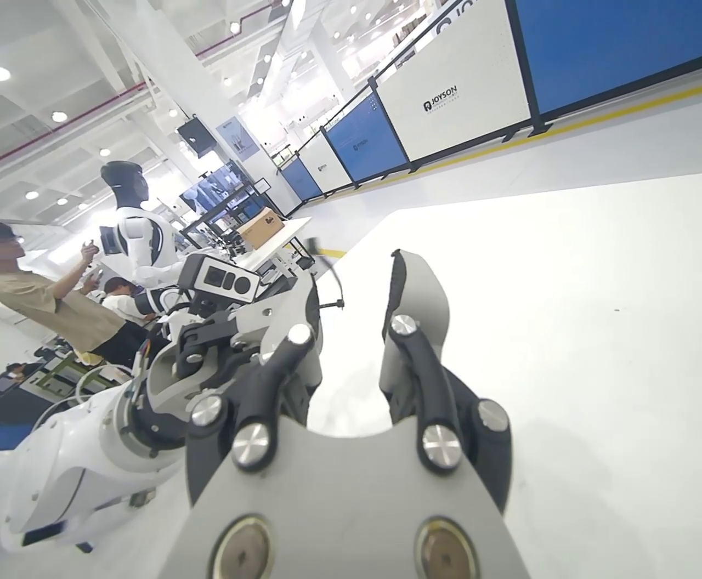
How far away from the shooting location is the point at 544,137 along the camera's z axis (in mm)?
1782

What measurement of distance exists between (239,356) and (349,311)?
305mm

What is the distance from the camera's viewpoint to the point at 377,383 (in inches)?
12.54

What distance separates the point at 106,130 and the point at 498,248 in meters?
6.88

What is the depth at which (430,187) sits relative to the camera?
7.588 ft

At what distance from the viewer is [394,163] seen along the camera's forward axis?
3.16 m

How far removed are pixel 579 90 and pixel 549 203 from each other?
2.07m

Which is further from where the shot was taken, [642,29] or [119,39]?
[119,39]

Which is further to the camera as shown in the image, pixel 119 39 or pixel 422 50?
pixel 119 39

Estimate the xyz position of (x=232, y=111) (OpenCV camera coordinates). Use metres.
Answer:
(-2.227, -3.002, 4.448)

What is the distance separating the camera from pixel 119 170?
1280mm

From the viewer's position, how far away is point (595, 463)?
0.552 feet

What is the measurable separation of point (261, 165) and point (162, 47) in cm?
208.8

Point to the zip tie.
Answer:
[339, 284]

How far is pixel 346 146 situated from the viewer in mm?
3520

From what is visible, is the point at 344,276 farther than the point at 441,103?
No

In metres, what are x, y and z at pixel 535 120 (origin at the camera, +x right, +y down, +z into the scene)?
(1.393, -1.206, 1.911)

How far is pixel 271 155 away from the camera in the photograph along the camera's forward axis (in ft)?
16.77
